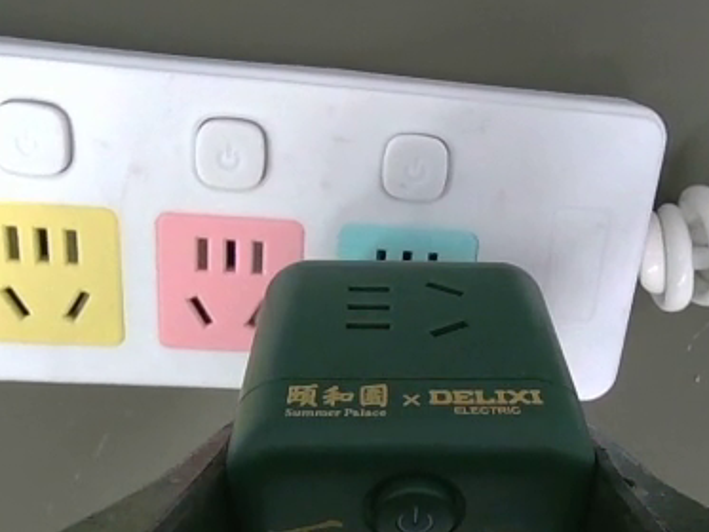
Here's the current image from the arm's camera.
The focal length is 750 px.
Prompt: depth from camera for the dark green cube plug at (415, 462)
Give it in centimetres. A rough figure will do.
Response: Approximately 11 cm.

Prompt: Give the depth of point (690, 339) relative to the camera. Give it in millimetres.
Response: It's roughly 219 mm from the lens.

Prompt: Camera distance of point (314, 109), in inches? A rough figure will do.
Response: About 7 in.

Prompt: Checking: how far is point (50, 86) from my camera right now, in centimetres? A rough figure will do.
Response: I'd say 17 cm.

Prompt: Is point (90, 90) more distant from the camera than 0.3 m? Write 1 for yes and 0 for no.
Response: 0

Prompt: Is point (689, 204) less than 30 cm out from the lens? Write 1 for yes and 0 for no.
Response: 1

